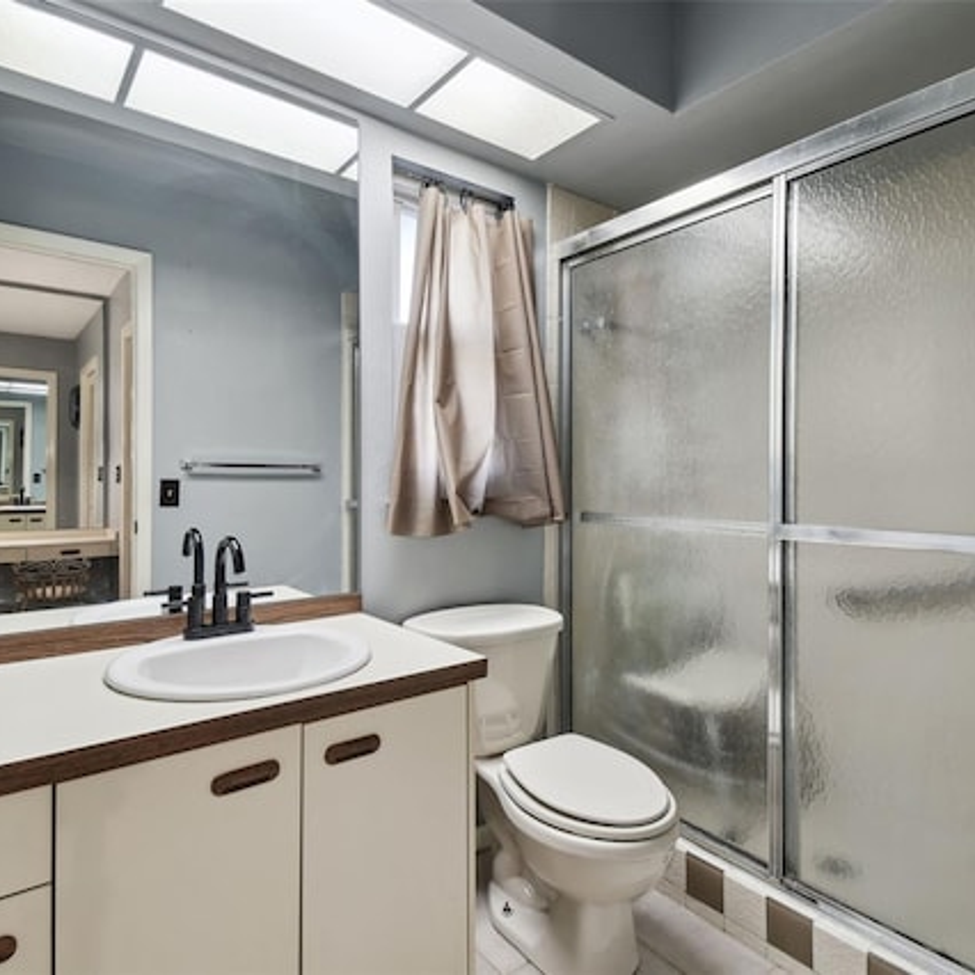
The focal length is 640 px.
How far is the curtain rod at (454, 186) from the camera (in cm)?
200.9
